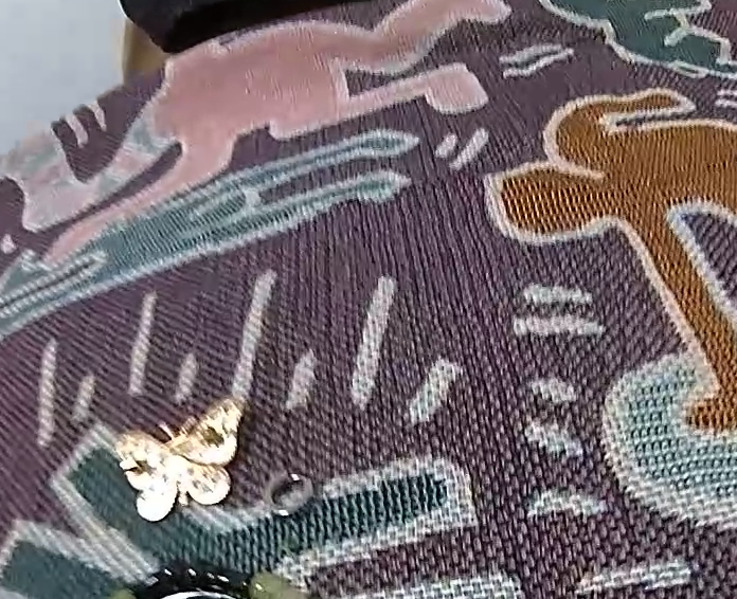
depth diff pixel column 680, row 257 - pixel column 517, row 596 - 6.6 centimeters
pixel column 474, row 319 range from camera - 19.1 centimeters
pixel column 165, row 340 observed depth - 22.3 centimeters
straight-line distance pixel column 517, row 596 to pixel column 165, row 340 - 15.1 centimeters
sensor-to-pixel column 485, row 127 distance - 27.9 centimeters
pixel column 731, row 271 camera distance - 18.0 centimeters
